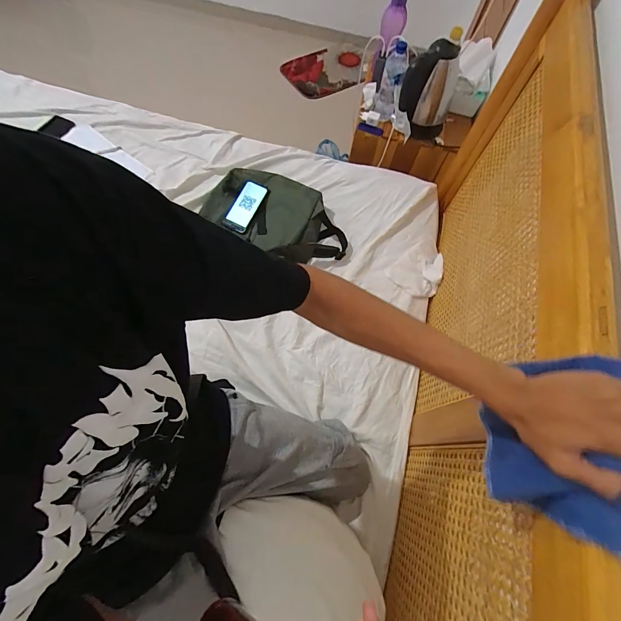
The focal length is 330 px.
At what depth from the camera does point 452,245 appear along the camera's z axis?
0.886m

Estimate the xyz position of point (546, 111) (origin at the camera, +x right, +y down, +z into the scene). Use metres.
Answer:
(0.420, -0.354, 0.585)

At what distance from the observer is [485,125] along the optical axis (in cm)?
86.9

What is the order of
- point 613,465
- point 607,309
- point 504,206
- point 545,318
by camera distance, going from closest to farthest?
point 613,465, point 607,309, point 545,318, point 504,206

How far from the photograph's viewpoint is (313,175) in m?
1.066

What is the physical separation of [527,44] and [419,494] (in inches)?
37.95

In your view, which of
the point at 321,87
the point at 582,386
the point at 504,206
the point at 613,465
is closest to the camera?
the point at 613,465

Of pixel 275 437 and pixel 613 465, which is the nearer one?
pixel 613 465

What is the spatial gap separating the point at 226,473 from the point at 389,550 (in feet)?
1.233

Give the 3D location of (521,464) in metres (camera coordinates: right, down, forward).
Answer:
(0.204, 0.149, 0.317)

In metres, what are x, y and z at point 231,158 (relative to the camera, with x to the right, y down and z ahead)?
(-0.264, -0.505, 1.094)

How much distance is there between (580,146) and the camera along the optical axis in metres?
0.440

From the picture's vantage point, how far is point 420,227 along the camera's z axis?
975 mm

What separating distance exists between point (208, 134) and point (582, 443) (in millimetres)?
1236

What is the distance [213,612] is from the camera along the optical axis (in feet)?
1.140

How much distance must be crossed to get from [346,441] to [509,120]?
0.807 metres

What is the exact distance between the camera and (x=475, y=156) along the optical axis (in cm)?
89.8

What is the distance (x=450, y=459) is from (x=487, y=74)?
1.178 metres

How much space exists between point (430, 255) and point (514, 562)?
76.0 centimetres

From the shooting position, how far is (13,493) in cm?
30.5

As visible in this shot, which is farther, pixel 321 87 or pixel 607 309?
pixel 321 87

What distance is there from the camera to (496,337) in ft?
1.686

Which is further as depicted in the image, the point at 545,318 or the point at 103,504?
the point at 545,318
